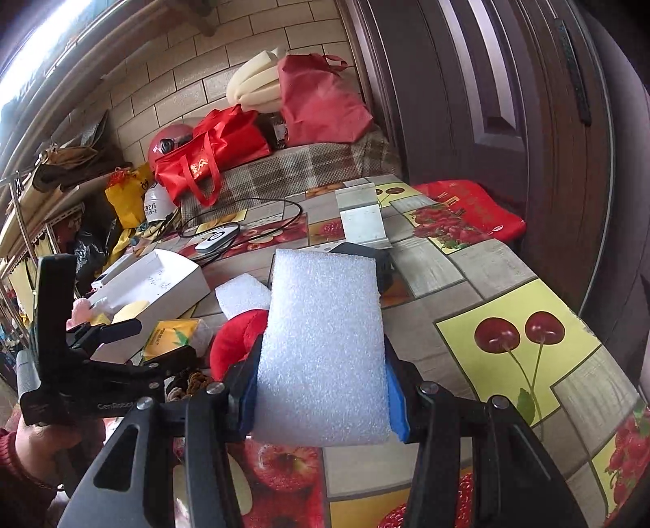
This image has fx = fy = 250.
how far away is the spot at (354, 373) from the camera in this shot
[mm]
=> 93 mm
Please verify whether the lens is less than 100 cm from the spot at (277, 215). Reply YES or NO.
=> YES
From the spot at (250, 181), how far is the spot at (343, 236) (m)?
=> 0.479 m
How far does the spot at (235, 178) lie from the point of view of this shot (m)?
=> 0.705 m
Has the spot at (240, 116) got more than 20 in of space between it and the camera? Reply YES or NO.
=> YES
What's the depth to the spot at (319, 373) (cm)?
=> 9.3 cm
